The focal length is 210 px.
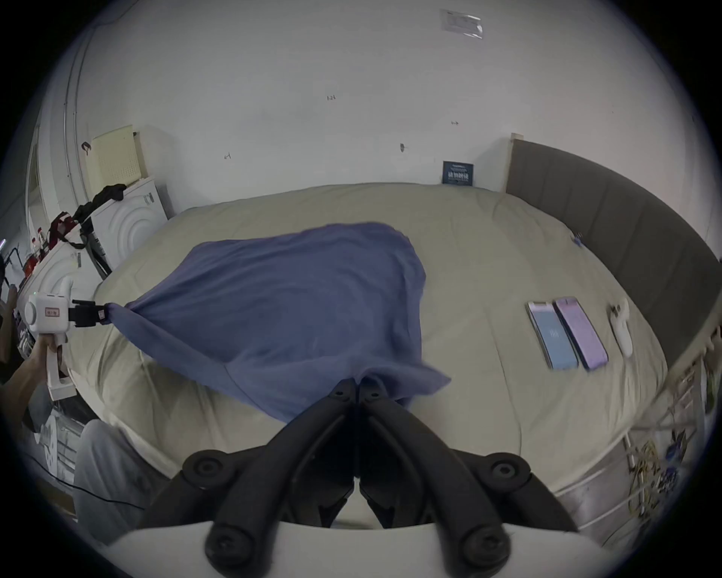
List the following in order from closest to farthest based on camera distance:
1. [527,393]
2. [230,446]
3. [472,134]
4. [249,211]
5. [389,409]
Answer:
[389,409] → [230,446] → [527,393] → [249,211] → [472,134]

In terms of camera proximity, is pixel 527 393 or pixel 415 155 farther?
pixel 415 155

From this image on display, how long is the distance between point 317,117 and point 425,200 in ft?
2.27

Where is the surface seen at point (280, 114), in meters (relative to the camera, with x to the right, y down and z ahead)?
(-0.402, -0.869, 0.776)

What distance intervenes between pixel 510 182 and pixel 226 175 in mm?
1475

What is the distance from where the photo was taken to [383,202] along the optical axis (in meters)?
0.68

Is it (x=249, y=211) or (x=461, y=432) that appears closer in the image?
(x=461, y=432)

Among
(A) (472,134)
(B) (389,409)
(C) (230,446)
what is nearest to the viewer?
(B) (389,409)

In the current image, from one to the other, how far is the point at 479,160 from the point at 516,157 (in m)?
0.29

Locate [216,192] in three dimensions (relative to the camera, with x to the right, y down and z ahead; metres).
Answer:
(-0.871, -0.584, 1.010)

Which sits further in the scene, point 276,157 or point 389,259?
point 276,157

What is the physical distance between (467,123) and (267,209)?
1.07 m

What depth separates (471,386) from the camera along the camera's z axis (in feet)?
0.74

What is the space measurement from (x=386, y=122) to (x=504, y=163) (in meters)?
0.70

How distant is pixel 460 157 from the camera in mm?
926

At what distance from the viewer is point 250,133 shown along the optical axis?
82.1 cm

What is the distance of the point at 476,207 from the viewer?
63.7cm

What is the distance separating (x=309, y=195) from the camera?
2.708 ft

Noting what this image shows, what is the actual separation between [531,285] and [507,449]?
12.65 inches

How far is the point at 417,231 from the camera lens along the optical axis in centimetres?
50.7

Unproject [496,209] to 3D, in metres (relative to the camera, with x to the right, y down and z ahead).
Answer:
(0.471, -0.280, 0.619)

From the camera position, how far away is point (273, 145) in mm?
880

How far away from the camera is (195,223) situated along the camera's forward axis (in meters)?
0.75
